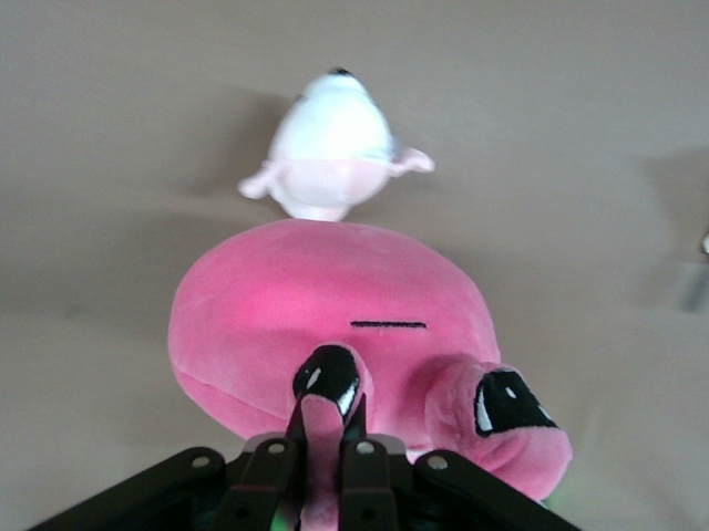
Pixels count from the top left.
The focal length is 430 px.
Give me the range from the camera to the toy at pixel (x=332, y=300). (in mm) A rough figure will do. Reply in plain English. Approximately 191mm.
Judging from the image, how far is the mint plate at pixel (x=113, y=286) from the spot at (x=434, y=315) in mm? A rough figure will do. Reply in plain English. This photo doesn't show any mint plate.
